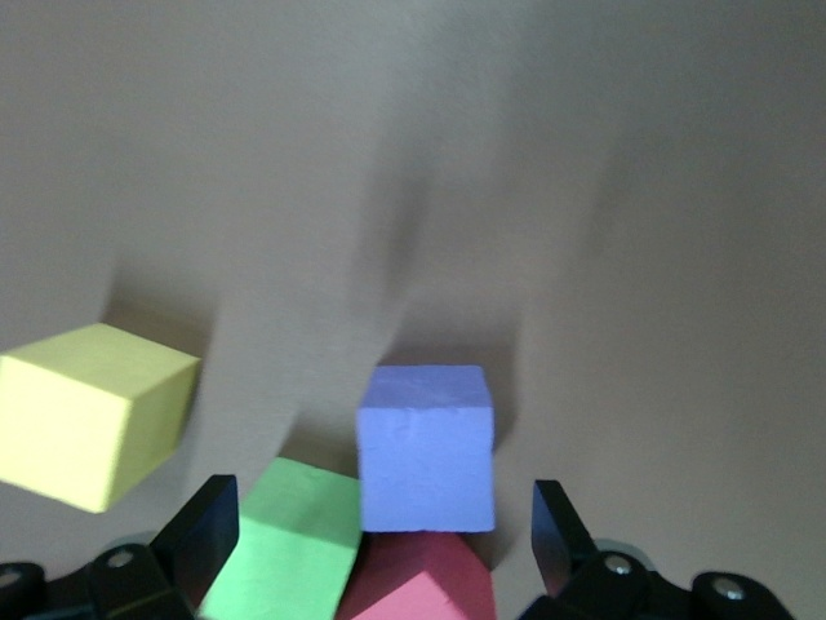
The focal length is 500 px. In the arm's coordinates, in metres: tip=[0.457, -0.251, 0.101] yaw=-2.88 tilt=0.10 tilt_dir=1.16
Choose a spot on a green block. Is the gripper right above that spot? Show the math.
Green block: at (288, 567)
Where the gripper would land: (401, 438)
Error right in the picture: about -0.054 m
Error up in the picture: about -0.063 m
Picture right, in the arm's axes = (cos(yaw), sin(yaw)) = (cos(-2.88), sin(-2.88)) = (-0.966, -0.259)
Picture up, in the arm's axes = (-sin(yaw), cos(yaw)) = (0.259, -0.966)
Move = error right * picture right + error up * picture up = -0.054 * (-0.966, -0.259) + (-0.063) * (0.259, -0.966) = (0.036, 0.075) m
Target = tip + move = (0.457, -0.251) + (0.036, 0.075) = (0.493, -0.176) m
Distance to move = sqrt(0.036^2 + 0.075^2) = 0.083 m
Lined up (within 0.02 m)? 0.083 >= 0.02, so no
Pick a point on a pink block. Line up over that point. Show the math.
Pink block: at (414, 575)
Where the gripper would land: (401, 438)
Error right in the picture: about 0.004 m
Error up in the picture: about -0.068 m
Picture right, in the arm's axes = (cos(yaw), sin(yaw)) = (cos(-2.88), sin(-2.88)) = (-0.966, -0.259)
Picture up, in the arm's axes = (-sin(yaw), cos(yaw)) = (0.259, -0.966)
Move = error right * picture right + error up * picture up = 0.004 * (-0.966, -0.259) + (-0.068) * (0.259, -0.966) = (-0.021, 0.065) m
Target = tip + move = (0.457, -0.251) + (-0.021, 0.065) = (0.436, -0.186) m
Distance to move = sqrt((-0.021)^2 + 0.065^2) = 0.068 m
Lined up before moving (within 0.02 m)? 0.068 >= 0.02, so no
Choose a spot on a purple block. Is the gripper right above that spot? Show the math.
Purple block: at (426, 416)
Where the gripper would land: (401, 438)
Error right in the picture: about 0.011 m
Error up in the picture: about 0.010 m
Picture right, in the arm's axes = (cos(yaw), sin(yaw)) = (cos(-2.88), sin(-2.88)) = (-0.966, -0.259)
Picture up, in the arm's axes = (-sin(yaw), cos(yaw)) = (0.259, -0.966)
Move = error right * picture right + error up * picture up = 0.011 * (-0.966, -0.259) + 0.010 * (0.259, -0.966) = (-0.008, -0.013) m
Target = tip + move = (0.457, -0.251) + (-0.008, -0.013) = (0.449, -0.264) m
Distance to move = sqrt((-0.008)^2 + (-0.013)^2) = 0.015 m
Lined up (within 0.02 m)? 0.015 < 0.02, so yes
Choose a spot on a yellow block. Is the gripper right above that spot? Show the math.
Yellow block: at (96, 394)
Where the gripper would land: (401, 438)
Error right in the picture: about -0.131 m
Error up in the picture: about 0.023 m
Picture right, in the arm's axes = (cos(yaw), sin(yaw)) = (cos(-2.88), sin(-2.88)) = (-0.966, -0.259)
Picture up, in the arm's axes = (-sin(yaw), cos(yaw)) = (0.259, -0.966)
Move = error right * picture right + error up * picture up = -0.131 * (-0.966, -0.259) + 0.023 * (0.259, -0.966) = (0.133, 0.012) m
Target = tip + move = (0.457, -0.251) + (0.133, 0.012) = (0.590, -0.239) m
Distance to move = sqrt(0.133^2 + 0.012^2) = 0.134 m
Lined up (within 0.02 m)? 0.134 >= 0.02, so no
